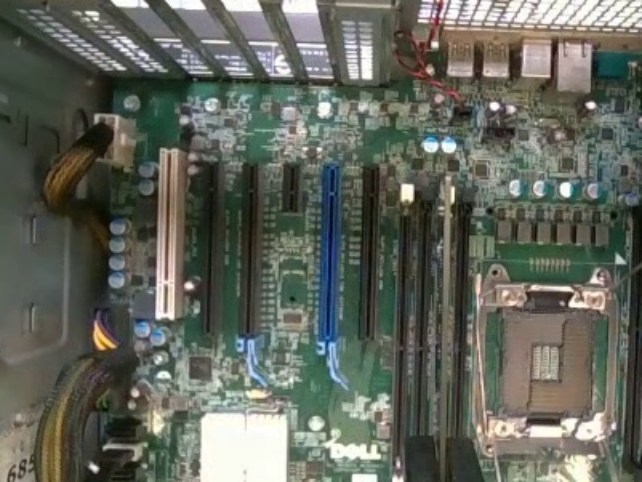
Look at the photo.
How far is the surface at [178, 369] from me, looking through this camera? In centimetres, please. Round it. 34 cm.
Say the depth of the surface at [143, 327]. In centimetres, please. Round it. 33 cm.
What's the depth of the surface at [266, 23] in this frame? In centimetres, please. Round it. 25 cm.
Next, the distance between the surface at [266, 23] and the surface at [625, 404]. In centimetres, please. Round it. 26 cm.
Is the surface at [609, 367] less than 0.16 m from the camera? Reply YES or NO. NO.
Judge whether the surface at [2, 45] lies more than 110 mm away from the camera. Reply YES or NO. YES.
